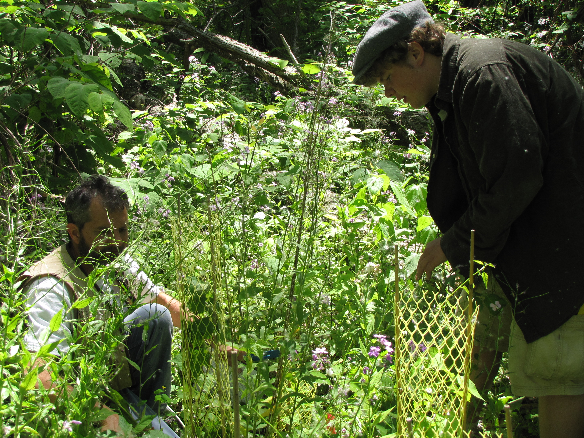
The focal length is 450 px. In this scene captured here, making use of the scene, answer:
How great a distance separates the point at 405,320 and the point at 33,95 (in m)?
2.55

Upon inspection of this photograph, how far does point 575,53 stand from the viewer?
4.63 metres

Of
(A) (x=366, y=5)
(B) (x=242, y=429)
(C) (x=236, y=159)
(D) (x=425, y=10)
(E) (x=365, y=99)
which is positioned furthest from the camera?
(A) (x=366, y=5)

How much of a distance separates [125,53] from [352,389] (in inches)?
108

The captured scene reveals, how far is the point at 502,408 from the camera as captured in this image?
63.4 inches

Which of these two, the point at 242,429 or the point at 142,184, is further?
the point at 142,184

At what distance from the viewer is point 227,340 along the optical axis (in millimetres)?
1539

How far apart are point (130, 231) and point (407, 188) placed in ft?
5.88

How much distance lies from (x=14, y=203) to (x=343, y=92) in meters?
1.73

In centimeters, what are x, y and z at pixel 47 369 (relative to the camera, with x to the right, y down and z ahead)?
(-64, 39, 118)

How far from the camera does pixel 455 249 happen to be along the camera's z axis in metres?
1.65

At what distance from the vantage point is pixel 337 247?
99.8 inches

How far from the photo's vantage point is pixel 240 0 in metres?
9.16

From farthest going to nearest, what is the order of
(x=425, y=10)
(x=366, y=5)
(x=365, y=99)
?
1. (x=366, y=5)
2. (x=365, y=99)
3. (x=425, y=10)

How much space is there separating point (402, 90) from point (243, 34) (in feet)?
29.0

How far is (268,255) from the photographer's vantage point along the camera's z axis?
6.94 feet

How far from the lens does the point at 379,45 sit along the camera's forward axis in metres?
1.72

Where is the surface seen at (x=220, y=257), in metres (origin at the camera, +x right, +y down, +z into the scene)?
(-0.25, 0.13, 1.54)

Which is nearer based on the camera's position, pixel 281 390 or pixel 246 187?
pixel 281 390

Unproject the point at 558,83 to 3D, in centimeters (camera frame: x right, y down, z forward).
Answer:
(94, -48, 158)

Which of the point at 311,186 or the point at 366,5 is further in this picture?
the point at 366,5

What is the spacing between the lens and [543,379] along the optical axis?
165 cm

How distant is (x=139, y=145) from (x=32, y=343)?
2196 millimetres
